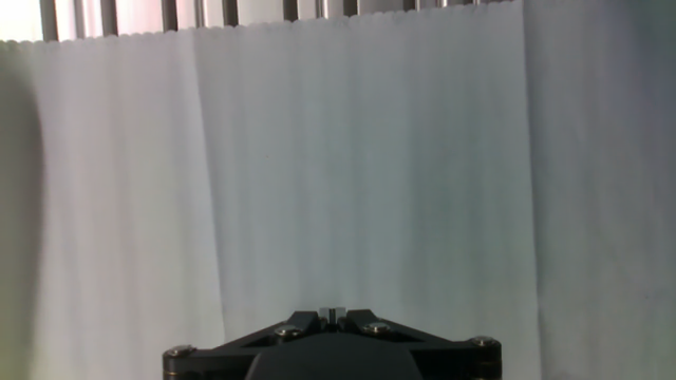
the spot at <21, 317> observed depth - 32.7 centimeters
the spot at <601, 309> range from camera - 33.6 centimeters
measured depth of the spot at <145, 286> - 32.8 centimeters
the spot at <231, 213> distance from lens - 32.7 centimeters
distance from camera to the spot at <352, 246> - 33.0 centimeters
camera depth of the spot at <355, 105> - 32.4 centimeters
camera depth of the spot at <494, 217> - 33.1 centimeters
